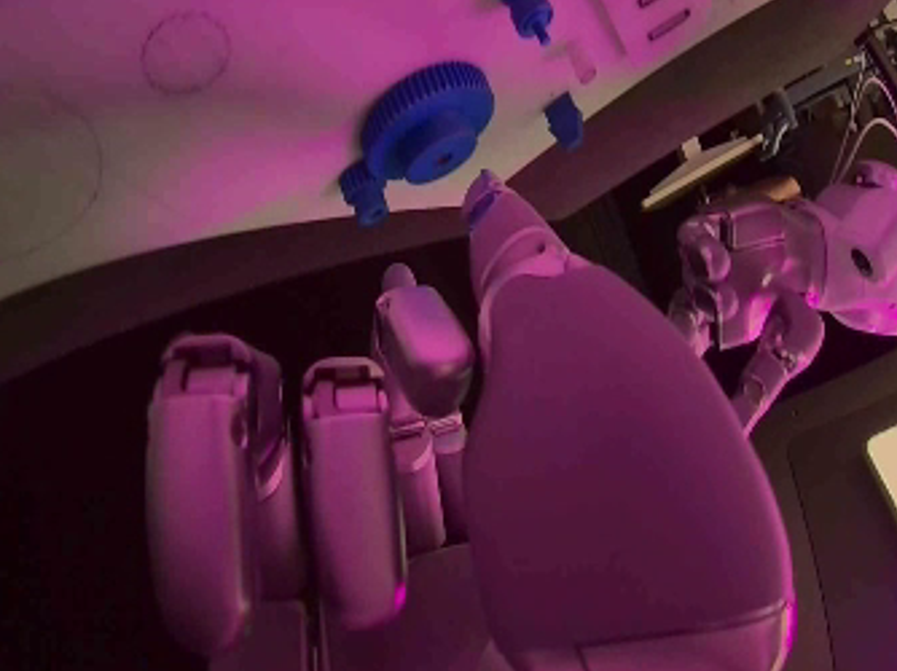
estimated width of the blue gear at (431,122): 55 mm.
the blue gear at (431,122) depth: 132 mm.
